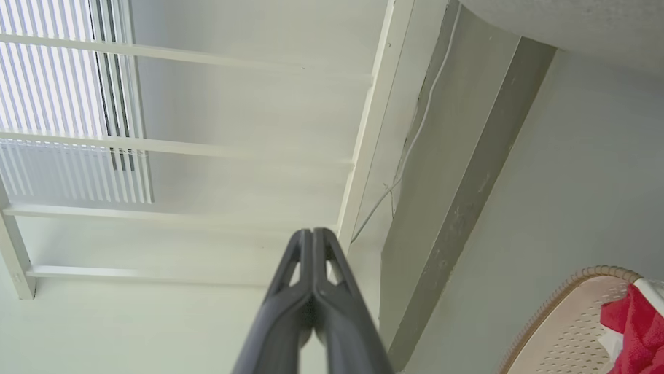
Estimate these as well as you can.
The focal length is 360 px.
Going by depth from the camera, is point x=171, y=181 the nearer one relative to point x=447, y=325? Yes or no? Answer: no
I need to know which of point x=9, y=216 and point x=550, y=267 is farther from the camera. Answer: point x=9, y=216
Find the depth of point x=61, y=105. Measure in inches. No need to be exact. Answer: 28 inches
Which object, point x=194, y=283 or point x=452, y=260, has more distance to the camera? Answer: point x=194, y=283
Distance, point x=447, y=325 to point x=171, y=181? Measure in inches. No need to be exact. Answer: 34 inches
